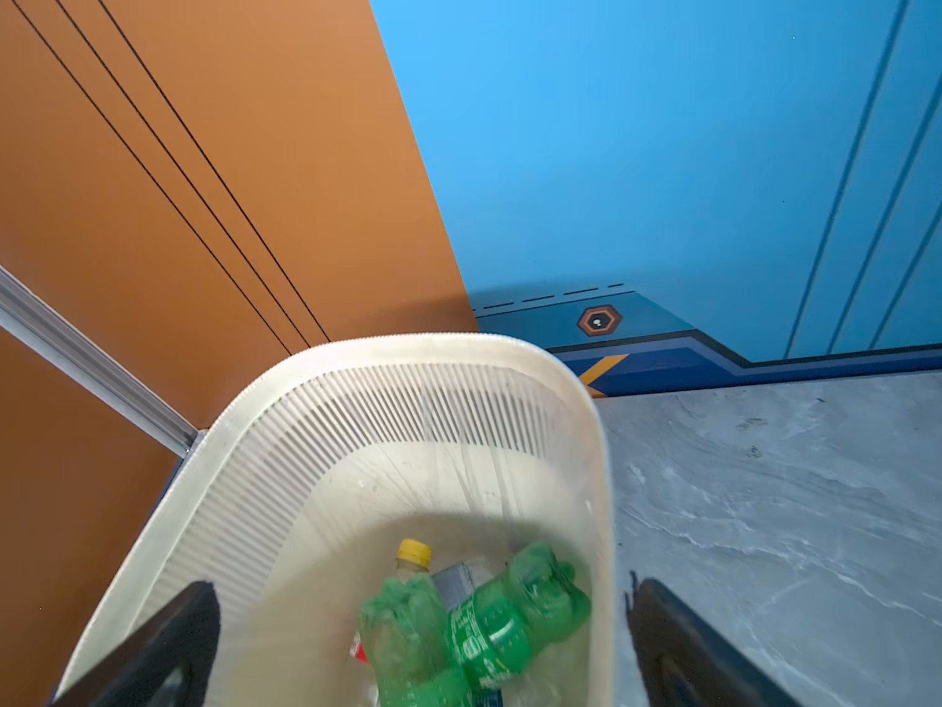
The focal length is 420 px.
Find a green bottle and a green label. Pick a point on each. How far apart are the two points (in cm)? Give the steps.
Green bottle: pixel (526, 611), depth ≈ 30.3 cm
Green label: pixel (489, 673), depth ≈ 30.4 cm
Offset across the image ≈ 5.0 cm
Depth offset = 30.4 − 30.3 = 0.1 cm
Distance = √(offset across the image² + depth offset²) = √(5.0² + 0.1²) = 5.0 cm
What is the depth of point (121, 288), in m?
0.556
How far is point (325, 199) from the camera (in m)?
0.417
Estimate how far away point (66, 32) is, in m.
0.344
